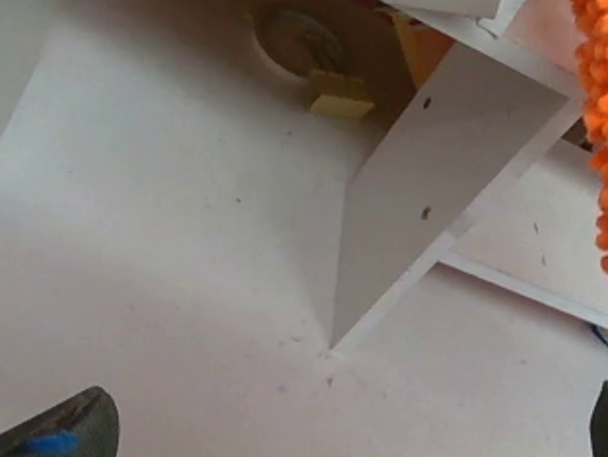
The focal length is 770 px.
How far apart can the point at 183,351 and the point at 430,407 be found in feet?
0.56

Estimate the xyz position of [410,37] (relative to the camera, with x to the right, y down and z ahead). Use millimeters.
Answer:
(83, -144, 598)

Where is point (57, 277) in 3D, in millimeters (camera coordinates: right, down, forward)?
(-141, 29, 450)

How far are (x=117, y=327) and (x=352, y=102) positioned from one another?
0.29 meters

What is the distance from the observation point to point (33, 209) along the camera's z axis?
472 millimetres

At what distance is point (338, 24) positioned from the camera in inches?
28.34

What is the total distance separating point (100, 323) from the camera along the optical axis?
0.44 meters

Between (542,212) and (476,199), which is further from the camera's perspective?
(542,212)

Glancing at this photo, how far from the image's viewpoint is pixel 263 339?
48.3 cm

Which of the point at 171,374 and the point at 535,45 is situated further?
the point at 171,374

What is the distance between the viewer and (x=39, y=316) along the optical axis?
43.2 centimetres

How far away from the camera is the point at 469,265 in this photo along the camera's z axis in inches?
16.75

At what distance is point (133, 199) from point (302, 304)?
129 millimetres

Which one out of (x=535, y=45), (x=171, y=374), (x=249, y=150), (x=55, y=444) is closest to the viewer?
(x=55, y=444)

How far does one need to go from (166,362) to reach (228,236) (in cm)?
10.8

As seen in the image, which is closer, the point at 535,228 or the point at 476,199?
the point at 476,199

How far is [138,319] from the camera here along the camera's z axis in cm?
45.5

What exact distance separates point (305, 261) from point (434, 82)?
0.484 ft

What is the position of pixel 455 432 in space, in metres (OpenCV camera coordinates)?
(0.103, 0.138, 0.500)

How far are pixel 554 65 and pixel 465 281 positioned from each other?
0.29 m

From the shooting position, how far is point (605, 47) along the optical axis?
0.25 m

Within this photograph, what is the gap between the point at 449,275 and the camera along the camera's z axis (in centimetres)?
59.0

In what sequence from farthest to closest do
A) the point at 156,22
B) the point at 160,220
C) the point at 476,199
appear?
the point at 156,22, the point at 160,220, the point at 476,199
